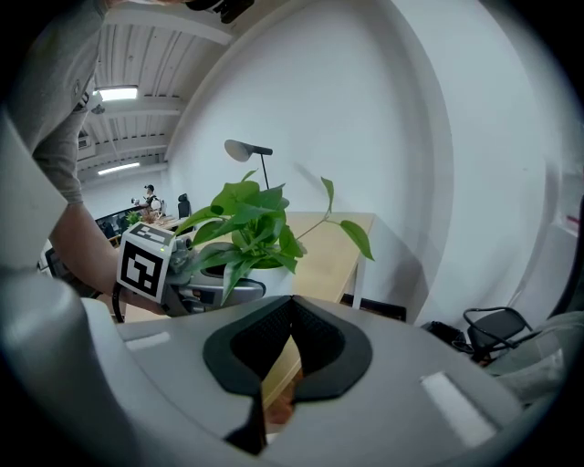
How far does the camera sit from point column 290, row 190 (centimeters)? 100.2 cm
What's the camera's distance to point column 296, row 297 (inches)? 4.0 in
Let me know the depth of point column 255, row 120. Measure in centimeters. 97.8 cm
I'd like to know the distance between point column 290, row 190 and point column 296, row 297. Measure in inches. 38.0 in
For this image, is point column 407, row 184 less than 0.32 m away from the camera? no
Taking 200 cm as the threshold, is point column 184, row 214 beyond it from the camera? yes
